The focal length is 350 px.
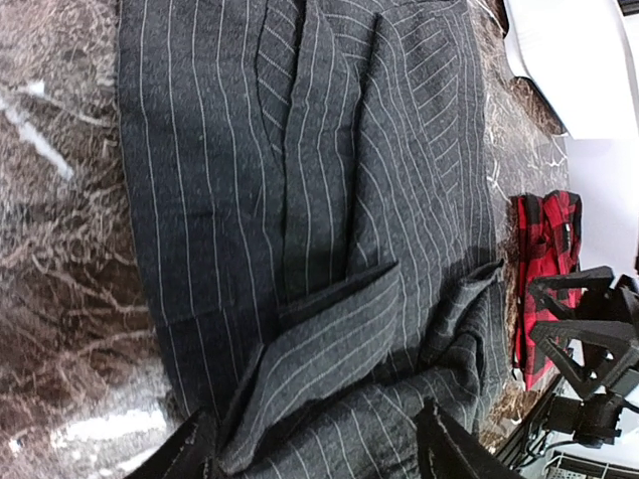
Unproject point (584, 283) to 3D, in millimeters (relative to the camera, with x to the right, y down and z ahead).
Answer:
(217, 36, 224)

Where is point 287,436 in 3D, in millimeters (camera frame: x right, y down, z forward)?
(-13, 80, 125)

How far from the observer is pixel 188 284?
0.124 meters

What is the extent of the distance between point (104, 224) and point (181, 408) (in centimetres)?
8.0

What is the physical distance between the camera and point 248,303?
0.136 m

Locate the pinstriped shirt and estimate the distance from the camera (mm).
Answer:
[300, 178], 155 mm

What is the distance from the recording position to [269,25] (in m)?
0.141

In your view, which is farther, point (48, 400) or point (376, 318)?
point (376, 318)

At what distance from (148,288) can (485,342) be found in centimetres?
20.0

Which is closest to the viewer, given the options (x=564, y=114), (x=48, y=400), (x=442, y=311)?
(x=48, y=400)

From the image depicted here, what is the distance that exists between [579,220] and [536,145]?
0.436 feet

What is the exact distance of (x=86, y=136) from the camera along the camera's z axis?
0.109 metres

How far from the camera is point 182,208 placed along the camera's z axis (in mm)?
124

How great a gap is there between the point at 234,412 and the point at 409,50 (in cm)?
22.5

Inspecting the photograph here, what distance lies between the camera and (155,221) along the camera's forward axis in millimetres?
117

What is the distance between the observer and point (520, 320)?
13.48 inches

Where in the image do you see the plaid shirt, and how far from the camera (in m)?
(540,261), 0.326 m

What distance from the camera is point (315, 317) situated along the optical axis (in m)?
0.134

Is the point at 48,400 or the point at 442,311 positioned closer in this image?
the point at 48,400
